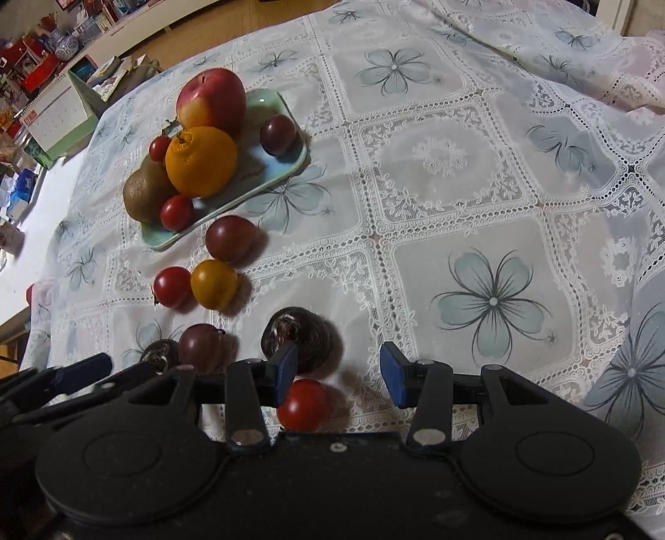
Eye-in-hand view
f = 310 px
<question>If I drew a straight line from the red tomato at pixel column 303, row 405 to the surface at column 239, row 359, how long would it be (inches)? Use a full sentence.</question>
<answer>The vector from the red tomato at pixel column 303, row 405 to the surface at column 239, row 359 has a length of 2.8 in.</answer>
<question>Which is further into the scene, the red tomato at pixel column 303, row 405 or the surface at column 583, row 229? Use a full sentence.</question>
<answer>Comparing the red tomato at pixel column 303, row 405 with the surface at column 583, row 229, the object at greater depth is the surface at column 583, row 229.</answer>
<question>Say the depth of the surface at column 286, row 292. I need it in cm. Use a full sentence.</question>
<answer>The distance between the lens and the surface at column 286, row 292 is 22.1 cm.</answer>
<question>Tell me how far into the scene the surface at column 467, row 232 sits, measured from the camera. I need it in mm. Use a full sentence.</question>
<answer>From the lens, the surface at column 467, row 232 is about 208 mm away.</answer>
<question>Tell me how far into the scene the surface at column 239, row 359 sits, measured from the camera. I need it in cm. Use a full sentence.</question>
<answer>The surface at column 239, row 359 appears at a camera distance of 21.3 cm.</answer>
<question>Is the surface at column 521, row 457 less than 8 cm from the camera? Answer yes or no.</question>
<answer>Yes.</answer>
